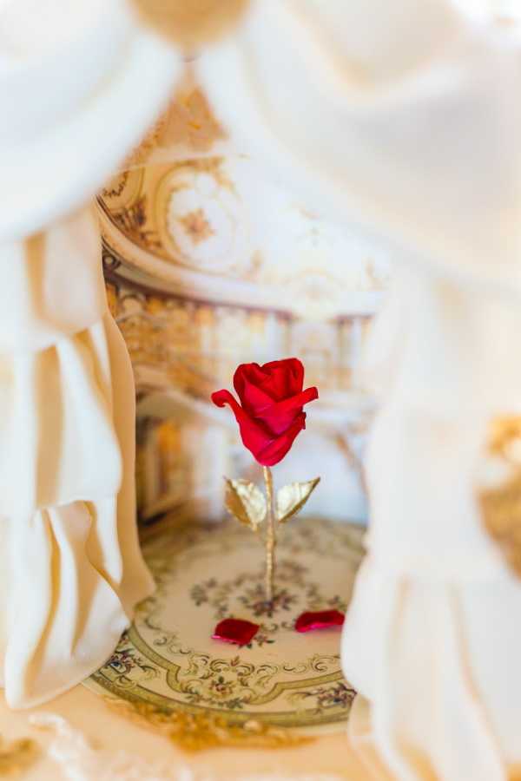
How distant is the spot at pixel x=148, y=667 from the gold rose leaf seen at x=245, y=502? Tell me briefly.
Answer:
Somewhere around 8.2 centimeters.
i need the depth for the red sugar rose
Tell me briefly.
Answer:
Close to 37.0 centimeters.
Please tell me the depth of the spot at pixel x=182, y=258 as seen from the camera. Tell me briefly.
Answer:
It's about 45.9 centimeters away.
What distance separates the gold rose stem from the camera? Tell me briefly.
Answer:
Its depth is about 39.8 centimeters.
